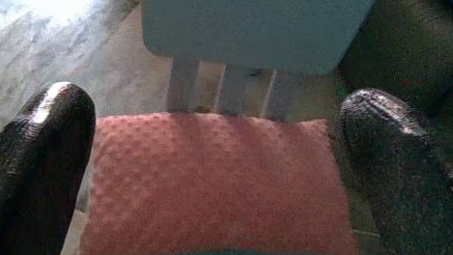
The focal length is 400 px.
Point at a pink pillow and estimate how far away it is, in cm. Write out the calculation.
Pixel: (184, 184)
Endpoints: (90, 189), (343, 187)
Span in pixels = √((343 − 90)² + (189 − 187)²) = 253 px
Real span ≈ 39.5 cm
Distance = focal length × real span ÷ span in pixels = 400 × 39.5 ÷ 253 = 62.5 cm
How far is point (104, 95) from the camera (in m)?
1.17
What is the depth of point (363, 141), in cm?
9.2
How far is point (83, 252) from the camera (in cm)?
54.7
